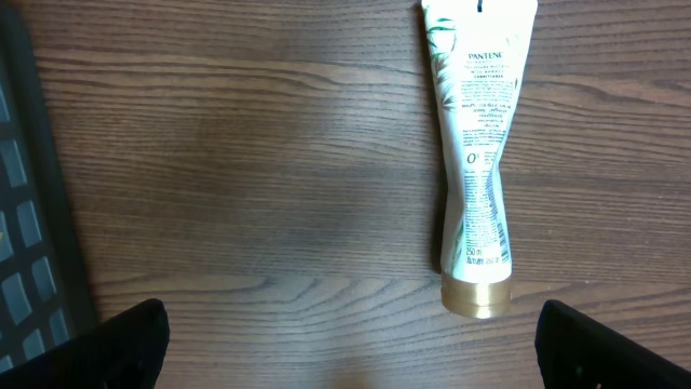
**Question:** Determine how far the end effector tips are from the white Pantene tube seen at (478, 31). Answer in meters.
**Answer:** ~0.20 meters.

